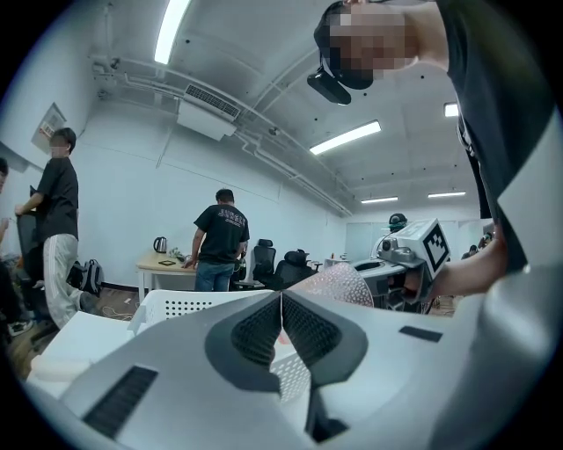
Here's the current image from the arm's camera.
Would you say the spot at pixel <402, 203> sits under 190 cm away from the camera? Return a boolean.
False

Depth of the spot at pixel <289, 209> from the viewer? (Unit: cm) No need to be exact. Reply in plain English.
In this image, the depth of the spot at pixel <289, 209> is roughly 377 cm.

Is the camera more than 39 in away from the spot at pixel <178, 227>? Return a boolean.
True

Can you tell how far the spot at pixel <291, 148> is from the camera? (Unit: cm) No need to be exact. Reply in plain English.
Measured from the camera, the spot at pixel <291, 148> is 325 cm away.

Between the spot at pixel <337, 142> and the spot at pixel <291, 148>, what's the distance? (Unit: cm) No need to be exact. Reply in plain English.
The spot at pixel <337, 142> and the spot at pixel <291, 148> sit about 159 cm from each other.

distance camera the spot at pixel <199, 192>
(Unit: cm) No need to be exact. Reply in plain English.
From the lens, the spot at pixel <199, 192> is about 221 cm away.

